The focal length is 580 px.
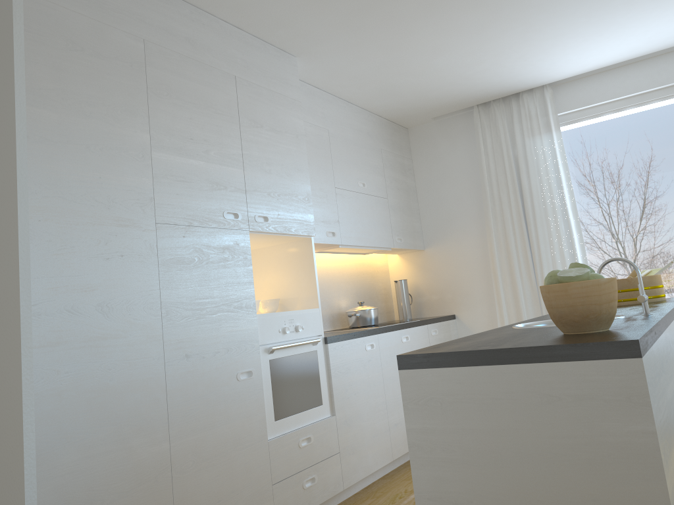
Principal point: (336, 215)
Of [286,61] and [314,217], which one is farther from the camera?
[314,217]

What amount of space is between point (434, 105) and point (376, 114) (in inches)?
19.6

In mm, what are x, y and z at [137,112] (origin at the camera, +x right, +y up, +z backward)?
(-868, 452, -2539)

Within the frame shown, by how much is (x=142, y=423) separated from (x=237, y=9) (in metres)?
2.07

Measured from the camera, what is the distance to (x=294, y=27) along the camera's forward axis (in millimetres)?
3314

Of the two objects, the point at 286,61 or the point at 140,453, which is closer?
the point at 140,453

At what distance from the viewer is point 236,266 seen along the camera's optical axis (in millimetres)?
2881

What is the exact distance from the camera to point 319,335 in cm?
339

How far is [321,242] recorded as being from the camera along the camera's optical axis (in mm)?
3908

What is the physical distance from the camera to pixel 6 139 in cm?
107

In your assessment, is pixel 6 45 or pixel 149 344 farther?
pixel 149 344

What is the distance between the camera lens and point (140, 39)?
2.63m

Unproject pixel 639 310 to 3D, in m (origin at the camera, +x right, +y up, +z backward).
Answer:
(1.24, -0.39, -2.38)

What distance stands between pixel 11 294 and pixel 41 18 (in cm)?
160

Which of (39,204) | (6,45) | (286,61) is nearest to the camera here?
(6,45)

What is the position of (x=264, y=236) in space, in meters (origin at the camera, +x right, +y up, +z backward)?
(-0.40, -0.11, -3.22)

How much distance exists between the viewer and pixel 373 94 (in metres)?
4.49

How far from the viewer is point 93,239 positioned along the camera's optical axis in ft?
7.34

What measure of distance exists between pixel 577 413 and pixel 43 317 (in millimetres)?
1714

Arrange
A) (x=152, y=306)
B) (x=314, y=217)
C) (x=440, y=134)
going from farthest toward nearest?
(x=440, y=134)
(x=314, y=217)
(x=152, y=306)

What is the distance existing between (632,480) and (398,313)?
3903 mm

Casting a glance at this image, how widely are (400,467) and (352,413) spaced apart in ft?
2.61

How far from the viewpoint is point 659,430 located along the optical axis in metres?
1.29
